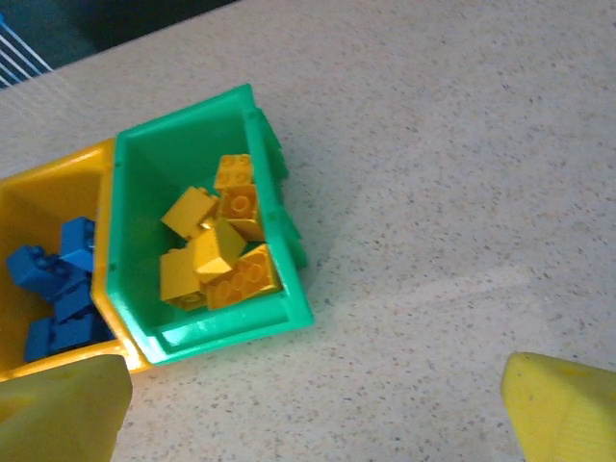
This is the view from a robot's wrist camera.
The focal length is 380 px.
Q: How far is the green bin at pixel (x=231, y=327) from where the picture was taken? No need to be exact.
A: around 25 centimetres
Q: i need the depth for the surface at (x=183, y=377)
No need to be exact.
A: around 29 centimetres
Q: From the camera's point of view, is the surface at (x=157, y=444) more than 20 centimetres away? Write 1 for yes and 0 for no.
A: 1
